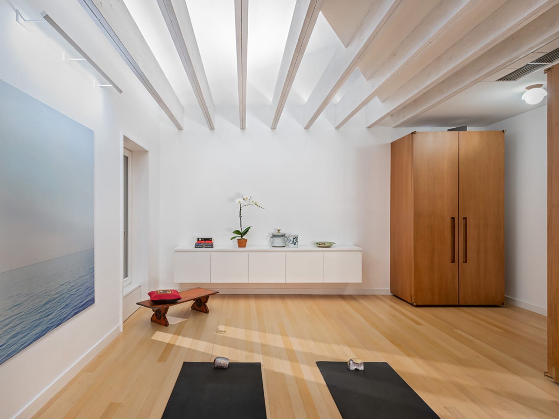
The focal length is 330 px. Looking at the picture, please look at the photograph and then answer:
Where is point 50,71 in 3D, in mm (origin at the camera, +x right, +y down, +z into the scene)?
(-1535, -924, 2149)

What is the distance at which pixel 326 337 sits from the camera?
3304 millimetres

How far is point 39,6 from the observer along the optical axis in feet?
6.52

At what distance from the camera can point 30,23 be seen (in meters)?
1.93

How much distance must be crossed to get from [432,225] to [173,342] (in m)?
3.53

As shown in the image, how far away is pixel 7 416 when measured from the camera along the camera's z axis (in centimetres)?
172

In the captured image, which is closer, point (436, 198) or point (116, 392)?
point (116, 392)

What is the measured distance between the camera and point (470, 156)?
4.46m

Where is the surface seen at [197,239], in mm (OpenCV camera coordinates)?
(-1206, 442, 4787)

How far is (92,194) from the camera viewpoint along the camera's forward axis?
2703 mm

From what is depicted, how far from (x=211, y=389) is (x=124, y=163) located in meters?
3.22

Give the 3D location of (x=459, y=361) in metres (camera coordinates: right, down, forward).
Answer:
(1.51, 1.29, 2.81)

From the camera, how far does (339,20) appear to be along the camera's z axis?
2.56 meters

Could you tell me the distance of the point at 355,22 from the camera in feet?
8.43

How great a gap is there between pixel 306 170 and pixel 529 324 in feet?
11.0

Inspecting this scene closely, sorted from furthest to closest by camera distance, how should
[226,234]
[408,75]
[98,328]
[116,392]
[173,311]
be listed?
[226,234], [173,311], [408,75], [98,328], [116,392]

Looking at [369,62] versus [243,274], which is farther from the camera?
[243,274]

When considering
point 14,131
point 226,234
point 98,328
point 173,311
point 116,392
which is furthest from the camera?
point 226,234

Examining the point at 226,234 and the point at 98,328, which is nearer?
the point at 98,328

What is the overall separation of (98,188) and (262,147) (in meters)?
2.72

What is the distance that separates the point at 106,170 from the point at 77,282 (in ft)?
3.51

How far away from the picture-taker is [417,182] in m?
4.47

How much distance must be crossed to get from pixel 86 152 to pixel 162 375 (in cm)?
186
